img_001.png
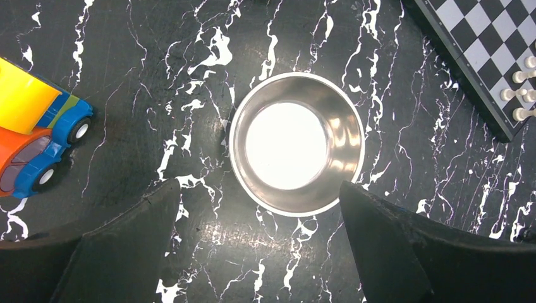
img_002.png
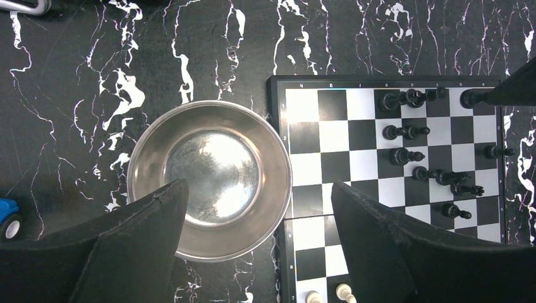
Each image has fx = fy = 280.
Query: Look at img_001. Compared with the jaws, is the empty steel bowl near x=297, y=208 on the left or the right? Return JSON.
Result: {"estimate": "right"}
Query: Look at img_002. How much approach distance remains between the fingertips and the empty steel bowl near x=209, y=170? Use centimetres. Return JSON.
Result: {"estimate_cm": 8}
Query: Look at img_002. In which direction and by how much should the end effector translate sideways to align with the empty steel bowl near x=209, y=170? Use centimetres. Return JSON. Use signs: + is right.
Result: {"right_cm": -5}
